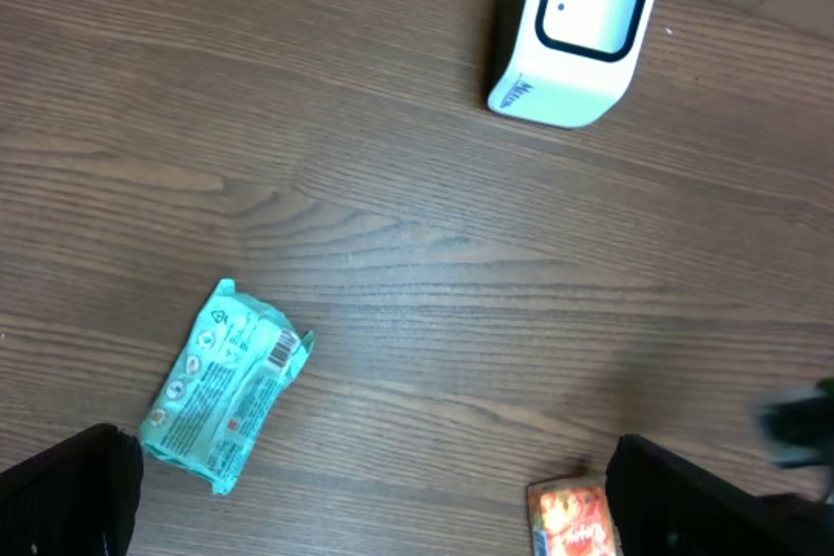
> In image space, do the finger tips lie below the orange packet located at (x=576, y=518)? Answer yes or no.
no
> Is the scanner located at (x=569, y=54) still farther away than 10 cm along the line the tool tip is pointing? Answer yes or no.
yes
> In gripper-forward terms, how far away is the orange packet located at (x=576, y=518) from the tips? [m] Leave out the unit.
0.182
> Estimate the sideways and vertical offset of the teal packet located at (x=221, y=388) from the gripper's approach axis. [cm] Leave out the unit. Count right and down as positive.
(-9.6, 13.6)
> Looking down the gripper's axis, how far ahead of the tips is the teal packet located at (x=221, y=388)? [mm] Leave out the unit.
191
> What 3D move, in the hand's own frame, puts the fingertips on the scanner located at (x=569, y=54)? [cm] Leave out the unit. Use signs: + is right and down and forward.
(13.3, -6.0, 29.5)
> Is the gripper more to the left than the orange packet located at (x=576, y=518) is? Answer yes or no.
yes
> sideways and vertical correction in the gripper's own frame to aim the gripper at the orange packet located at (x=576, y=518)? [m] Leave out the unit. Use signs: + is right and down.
(0.153, 0.247)
